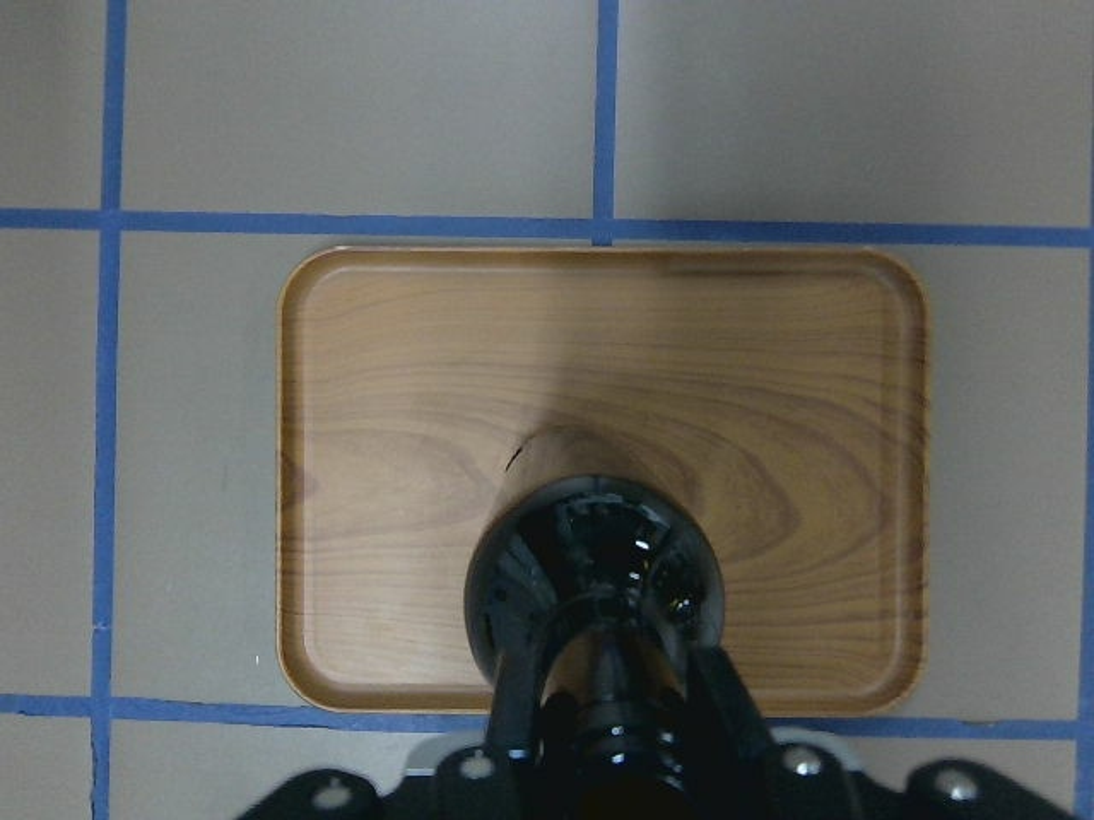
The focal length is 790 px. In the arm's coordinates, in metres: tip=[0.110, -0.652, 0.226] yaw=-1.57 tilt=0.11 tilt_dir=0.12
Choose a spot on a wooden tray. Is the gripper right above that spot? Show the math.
Wooden tray: at (761, 374)
Spot straight below the gripper: (612, 696)
Offset right in the picture ~ 0.086 m
Offset up in the picture ~ 0.075 m
Picture right, in the arm's axes = (cos(yaw), sin(yaw)) = (cos(-1.57), sin(-1.57)) = (0.001, -1.000)
Picture up, in the arm's axes = (-sin(yaw), cos(yaw)) = (1.000, 0.001)
Move = offset right * picture right + offset up * picture up = 0.086 * (0.001, -1.000) + 0.075 * (1.000, 0.001) = (0.075, -0.086) m
Target = tip + move = (0.110, -0.652) + (0.075, -0.086) = (0.185, -0.738) m
Length of the move = sqrt(0.075**2 + (-0.086)**2) = 0.114 m
Lined up (within 0.02 m)? 0.114 >= 0.02, so no
